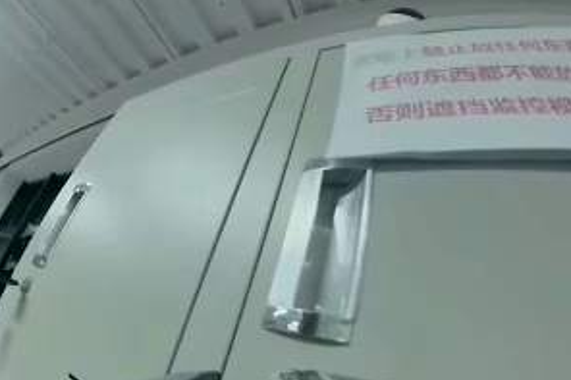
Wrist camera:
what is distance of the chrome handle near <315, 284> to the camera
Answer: 13.6 cm
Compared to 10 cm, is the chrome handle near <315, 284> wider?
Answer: no
